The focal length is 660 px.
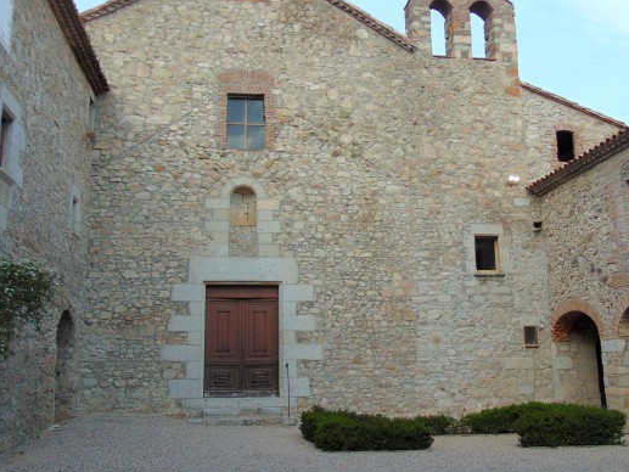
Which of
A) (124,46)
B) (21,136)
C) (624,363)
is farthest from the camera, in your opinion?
(124,46)

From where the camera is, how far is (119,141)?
502 inches

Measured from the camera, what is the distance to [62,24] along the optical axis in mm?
10560

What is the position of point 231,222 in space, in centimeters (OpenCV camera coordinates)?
(-160, -28, 1280)

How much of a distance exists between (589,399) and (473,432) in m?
3.25

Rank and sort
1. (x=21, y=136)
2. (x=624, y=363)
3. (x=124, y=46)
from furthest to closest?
(x=124, y=46), (x=624, y=363), (x=21, y=136)

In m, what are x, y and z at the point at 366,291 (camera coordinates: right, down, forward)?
(1.02, 1.07, 12.83)

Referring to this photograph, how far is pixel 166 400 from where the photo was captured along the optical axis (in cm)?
1198

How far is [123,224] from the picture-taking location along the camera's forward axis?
12.5 metres

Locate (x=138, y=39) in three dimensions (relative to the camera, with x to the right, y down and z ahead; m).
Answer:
(-3.52, -3.92, 13.14)

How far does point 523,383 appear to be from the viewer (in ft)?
42.3

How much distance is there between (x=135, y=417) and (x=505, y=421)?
6.36 m

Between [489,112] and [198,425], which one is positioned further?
[489,112]

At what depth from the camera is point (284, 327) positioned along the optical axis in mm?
12457

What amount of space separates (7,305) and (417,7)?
10449 millimetres

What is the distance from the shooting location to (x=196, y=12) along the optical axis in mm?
13388

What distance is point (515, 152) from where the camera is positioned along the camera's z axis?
13.9 m

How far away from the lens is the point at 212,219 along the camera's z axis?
12.6m

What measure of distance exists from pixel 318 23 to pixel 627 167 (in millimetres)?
6792

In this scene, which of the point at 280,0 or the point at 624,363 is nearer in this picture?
the point at 624,363

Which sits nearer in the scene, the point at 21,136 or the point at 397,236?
the point at 21,136

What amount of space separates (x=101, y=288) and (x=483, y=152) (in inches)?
318

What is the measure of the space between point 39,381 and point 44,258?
177 cm
